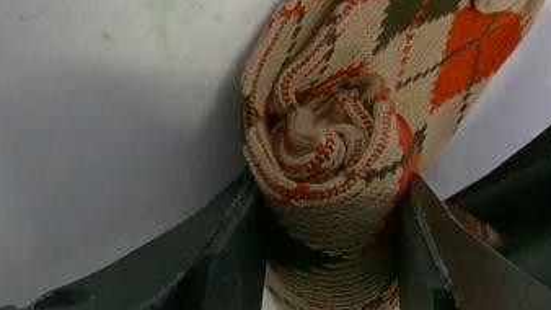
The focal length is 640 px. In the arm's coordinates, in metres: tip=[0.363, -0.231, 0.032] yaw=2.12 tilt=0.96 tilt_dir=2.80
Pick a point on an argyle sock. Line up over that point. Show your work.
Argyle sock: at (385, 44)
Where the gripper would land: (334, 182)
Offset right in the picture ≈ 0.027 m
Offset up in the picture ≈ 0.027 m
Picture right, in the arm's axes = (cos(yaw), sin(yaw)) = (cos(2.12), sin(2.12)) = (-0.522, 0.853)
Picture up, in the arm's axes = (-sin(yaw), cos(yaw)) = (-0.853, -0.522)
Move = offset right · picture right + offset up · picture up = 0.027 · (-0.522, 0.853) + 0.027 · (-0.853, -0.522) = (-0.037, 0.009) m
New position = tip + move = (0.363, -0.231) + (-0.037, 0.009) = (0.326, -0.222) m
Distance to move = √((-0.037)² + 0.009²) = 0.038 m
Already lined up (within 0.02 m)? 0.038 ≥ 0.02, so no
